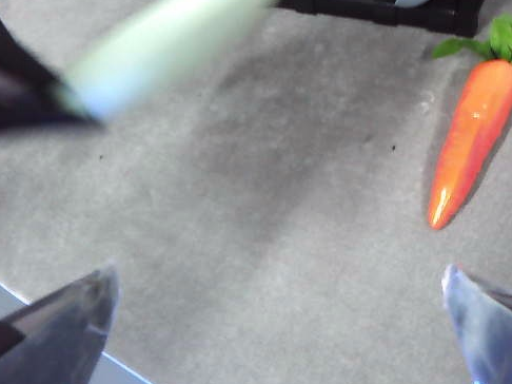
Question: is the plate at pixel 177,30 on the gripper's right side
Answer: No.

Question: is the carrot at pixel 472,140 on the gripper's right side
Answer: Yes.

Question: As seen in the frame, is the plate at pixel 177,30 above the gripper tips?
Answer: Yes.

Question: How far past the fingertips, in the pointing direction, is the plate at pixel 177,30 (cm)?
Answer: 10.7cm.

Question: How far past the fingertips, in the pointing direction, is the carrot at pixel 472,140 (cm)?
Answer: 22.6cm.

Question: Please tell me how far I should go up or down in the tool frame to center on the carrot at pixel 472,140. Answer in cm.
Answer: 2.4cm down.

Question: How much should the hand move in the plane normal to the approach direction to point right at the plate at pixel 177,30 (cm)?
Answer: 4.8cm left / 6.1cm up.

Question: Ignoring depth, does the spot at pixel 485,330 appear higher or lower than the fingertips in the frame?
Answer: Lower.

